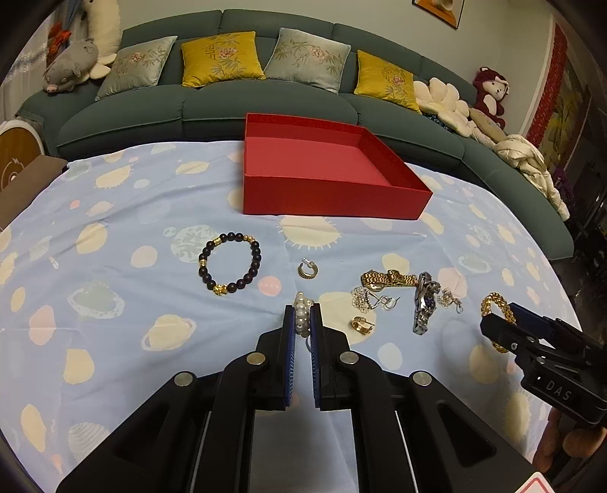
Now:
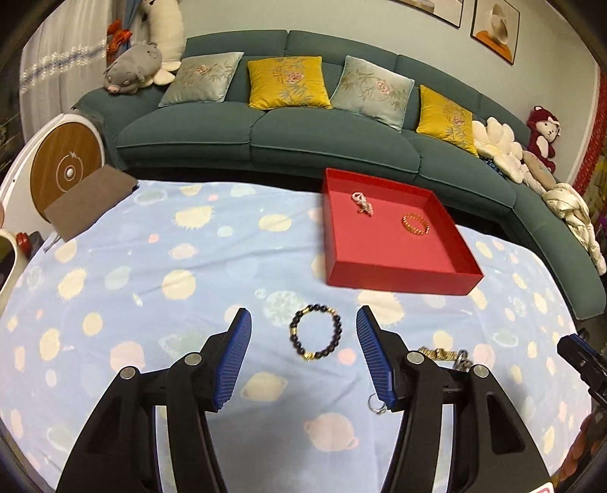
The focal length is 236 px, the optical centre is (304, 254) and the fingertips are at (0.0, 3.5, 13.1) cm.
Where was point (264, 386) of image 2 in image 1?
[168, 331]
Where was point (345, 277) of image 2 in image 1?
[263, 201]
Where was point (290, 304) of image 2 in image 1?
[201, 237]
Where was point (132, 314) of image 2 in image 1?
[49, 278]
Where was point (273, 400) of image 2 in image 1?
[179, 348]
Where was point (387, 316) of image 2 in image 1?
[319, 237]
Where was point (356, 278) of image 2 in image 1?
[276, 201]
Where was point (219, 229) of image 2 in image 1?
[136, 182]
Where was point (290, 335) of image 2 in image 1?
[199, 268]
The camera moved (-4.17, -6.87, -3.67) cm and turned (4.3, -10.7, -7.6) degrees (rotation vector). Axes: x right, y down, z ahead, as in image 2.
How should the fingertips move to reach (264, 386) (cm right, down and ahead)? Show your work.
Same point in image 1: (168, 331)
Lens distortion: too large to triangulate
Depth by eye ~ 19.8 cm
Right of the camera ~ -3.9 cm
Down from the camera ~ 12.6 cm
Offset = (right, down, depth) - fingertips = (-3.9, 12.6, 19.8) - (0.0, 3.5, 13.1) = (-3.9, 9.1, 6.7) cm
Between the fingers? no
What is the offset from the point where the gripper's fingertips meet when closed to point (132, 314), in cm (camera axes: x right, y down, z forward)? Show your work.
Same point in image 1: (49, 278)
Lens distortion: too large to triangulate
Depth by eye ~ 21.8 cm
Right of the camera ~ -20.4 cm
Down from the camera ~ 7.0 cm
Offset = (right, down, depth) - fingertips = (-20.4, 7.0, 21.8) - (0.0, 3.5, 13.1) = (-20.4, 3.5, 8.7) cm
Between the fingers? no
